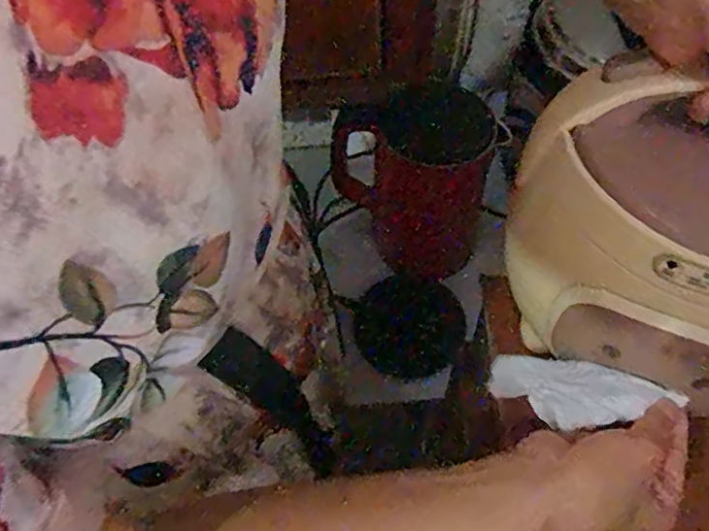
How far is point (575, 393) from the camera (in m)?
0.37
